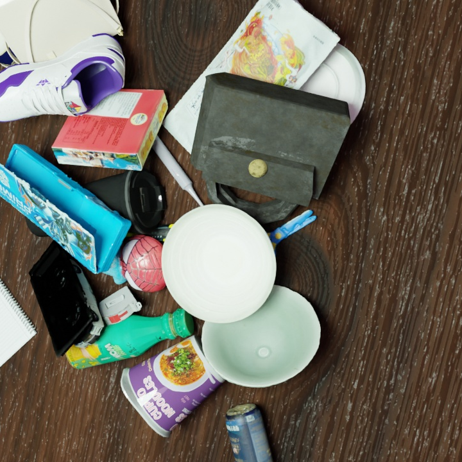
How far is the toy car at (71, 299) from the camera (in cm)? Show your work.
Endpoints: (51, 243), (86, 345)
True size ≈ 17.4 cm
Size in the image = √((86 - 51)² + (345 - 243)²) = 108 px
Focal length ≈ 590 px
Distance = focal length × true size / size in the image = 590 × 17.4 / 108 = 95.1 cm
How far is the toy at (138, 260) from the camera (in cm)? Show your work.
Endpoints: (104, 273), (162, 273)
True size ≈ 9.3 cm
Size in the image = 162 - 104 = 58 px
Distance = focal length × true size / size in the image = 590 × 9.3 / 58 = 94.6 cm
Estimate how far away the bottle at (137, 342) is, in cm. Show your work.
Endpoints: (67, 361), (190, 314)
True size ≈ 21.1 cm
Size in the image = √((190 - 67)² + (361 - 314)²) = 132 px
Distance = focal length × true size / size in the image = 590 × 21.1 / 132 = 94.3 cm
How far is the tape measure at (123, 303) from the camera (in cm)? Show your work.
Endpoints: (105, 323), (140, 302)
True size ≈ 6.5 cm
Size in the image = √((140 - 105)² + (323 - 302)²) = 41 px
Distance = focal length × true size / size in the image = 590 × 6.5 / 41 = 93.5 cm
